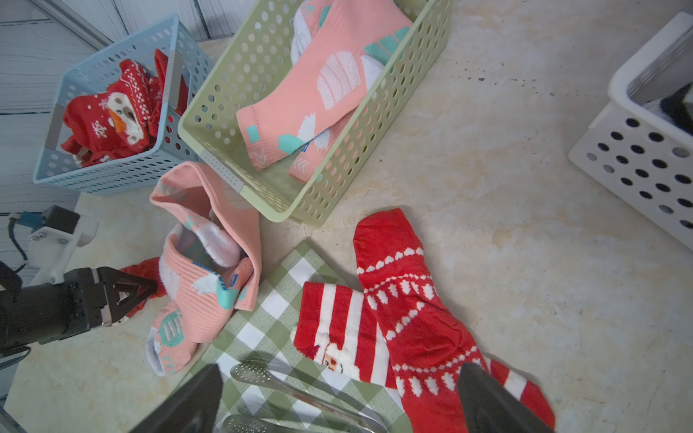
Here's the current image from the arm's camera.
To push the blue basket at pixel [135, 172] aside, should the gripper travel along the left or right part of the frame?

left

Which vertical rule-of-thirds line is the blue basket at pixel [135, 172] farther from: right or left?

right

